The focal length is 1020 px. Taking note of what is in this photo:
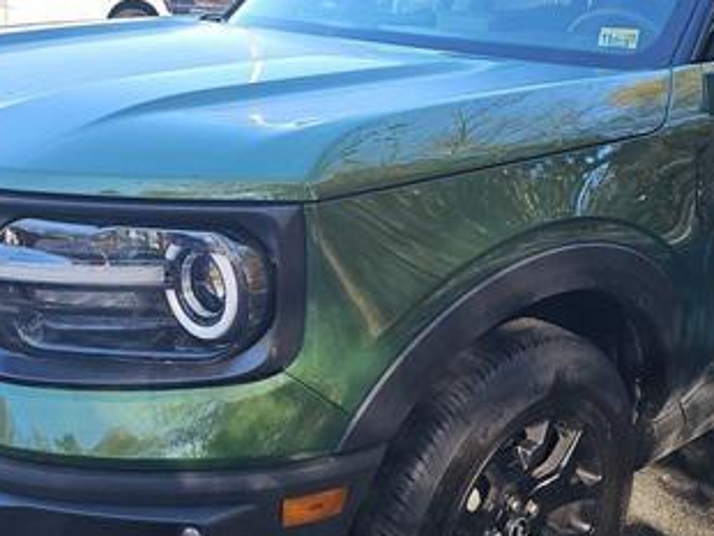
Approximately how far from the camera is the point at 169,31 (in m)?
3.03

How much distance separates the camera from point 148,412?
1.68m

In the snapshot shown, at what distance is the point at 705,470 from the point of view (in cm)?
347

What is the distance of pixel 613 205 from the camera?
2191 millimetres

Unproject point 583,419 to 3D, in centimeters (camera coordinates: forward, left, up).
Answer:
(225, -51, -34)

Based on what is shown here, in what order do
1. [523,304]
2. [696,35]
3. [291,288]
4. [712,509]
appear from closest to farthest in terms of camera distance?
[291,288]
[523,304]
[696,35]
[712,509]

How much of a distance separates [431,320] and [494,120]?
43 cm

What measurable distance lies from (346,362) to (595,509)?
37.2 inches

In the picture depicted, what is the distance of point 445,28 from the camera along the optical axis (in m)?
2.83

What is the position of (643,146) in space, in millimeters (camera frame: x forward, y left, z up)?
(2255, -644, 274)

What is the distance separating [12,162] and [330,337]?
613mm

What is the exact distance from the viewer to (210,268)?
5.61ft

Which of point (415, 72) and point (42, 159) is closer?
point (42, 159)

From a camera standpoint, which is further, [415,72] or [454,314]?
[415,72]

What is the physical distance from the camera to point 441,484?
1943mm

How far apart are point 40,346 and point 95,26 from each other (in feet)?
5.25

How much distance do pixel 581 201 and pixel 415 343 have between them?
538mm

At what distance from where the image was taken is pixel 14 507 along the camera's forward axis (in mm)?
1716

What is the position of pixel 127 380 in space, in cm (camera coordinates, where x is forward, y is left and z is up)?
(170, 37, -19)

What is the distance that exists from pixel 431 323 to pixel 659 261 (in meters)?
0.75

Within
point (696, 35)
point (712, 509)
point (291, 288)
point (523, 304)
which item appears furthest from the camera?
point (712, 509)

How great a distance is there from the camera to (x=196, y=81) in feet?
7.03

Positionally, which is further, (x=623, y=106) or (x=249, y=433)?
(x=623, y=106)
